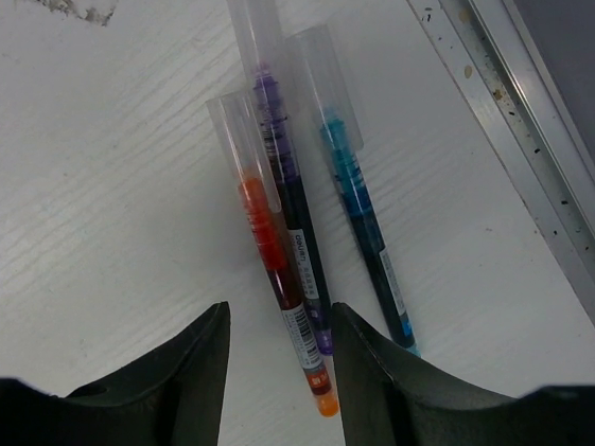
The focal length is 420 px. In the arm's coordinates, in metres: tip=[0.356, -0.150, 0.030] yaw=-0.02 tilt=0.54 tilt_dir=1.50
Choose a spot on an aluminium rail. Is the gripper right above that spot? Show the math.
Aluminium rail: pixel (529, 101)
Where the gripper would land: (278, 278)
Gap right in the picture ~ 0.097 m
Gap up in the picture ~ 0.066 m
Picture right, in the arm's axes = (cos(yaw), sin(yaw)) = (cos(-0.02), sin(-0.02)) = (1.000, -0.020)
Picture up, in the arm's axes = (-sin(yaw), cos(yaw)) = (0.020, 1.000)
Move = gap right * picture right + gap up * picture up = 0.097 * (1.000, -0.020) + 0.066 * (0.020, 1.000) = (0.098, 0.064) m
Goal = tip + move = (0.356, -0.150) + (0.098, 0.064) = (0.454, -0.086) m
Distance to move = sqrt(0.098**2 + 0.064**2) = 0.117 m
Lined up (within 0.02 m)? 0.117 >= 0.02, so no
